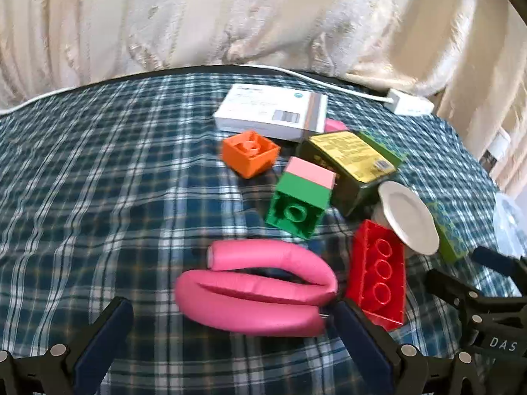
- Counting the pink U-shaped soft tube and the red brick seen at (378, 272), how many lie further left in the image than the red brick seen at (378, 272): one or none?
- one
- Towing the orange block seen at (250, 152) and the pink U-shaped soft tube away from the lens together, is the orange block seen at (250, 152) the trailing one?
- no
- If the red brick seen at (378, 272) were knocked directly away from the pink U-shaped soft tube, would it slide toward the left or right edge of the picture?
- right
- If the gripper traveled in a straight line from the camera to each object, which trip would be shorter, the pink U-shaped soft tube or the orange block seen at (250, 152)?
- the pink U-shaped soft tube
